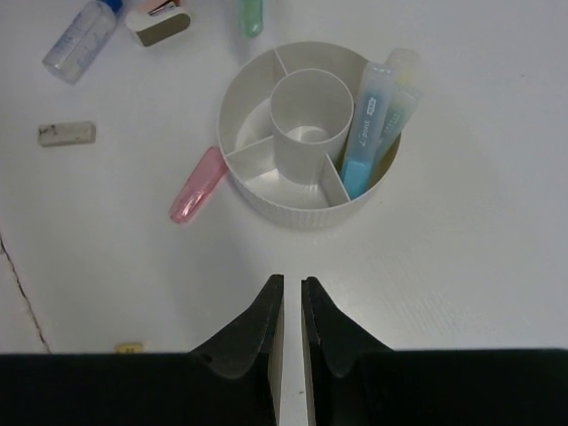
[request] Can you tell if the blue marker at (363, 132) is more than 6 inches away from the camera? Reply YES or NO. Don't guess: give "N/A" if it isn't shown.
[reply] YES
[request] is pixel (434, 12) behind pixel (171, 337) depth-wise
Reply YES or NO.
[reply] YES
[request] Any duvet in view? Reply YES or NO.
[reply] NO
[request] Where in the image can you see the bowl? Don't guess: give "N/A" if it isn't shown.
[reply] (302, 216)
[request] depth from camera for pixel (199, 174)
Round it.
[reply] 16 inches
